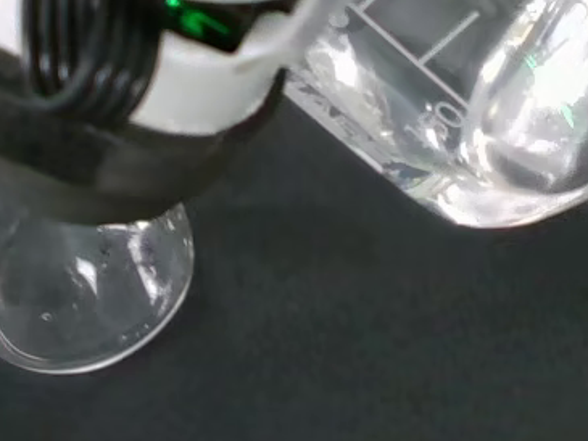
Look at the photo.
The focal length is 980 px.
The spot at pixel (x=290, y=115) closer than 50 cm to the lens? True or false? -> True
Tell me how far into the scene the spot at pixel (x=572, y=230) sits, measured from the camera. Answer in cm. -> 25.9 cm
Would the spot at pixel (x=340, y=222) be more than 10 cm from the camera in this shot? True or false? -> True
Please estimate how far the spot at pixel (x=290, y=115) lies from the spot at pixel (x=572, y=230). Answer in cm. -> 8.7 cm
Distance of the spot at pixel (x=567, y=243) relative to the spot at pixel (x=426, y=304) in cm? -> 4.0 cm
The spot at pixel (x=426, y=304) — depth in cm? -> 25.1 cm
What depth does the camera see the spot at pixel (x=440, y=288) at in cm? -> 25.3 cm
depth from camera for the spot at pixel (x=445, y=395)
Answer in cm. -> 23.6 cm
